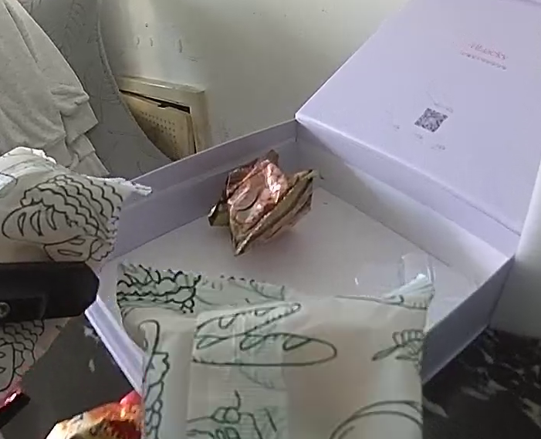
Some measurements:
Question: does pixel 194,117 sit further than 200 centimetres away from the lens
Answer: No.

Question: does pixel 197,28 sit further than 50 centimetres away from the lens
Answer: Yes.

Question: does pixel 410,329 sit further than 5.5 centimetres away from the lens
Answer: Yes.

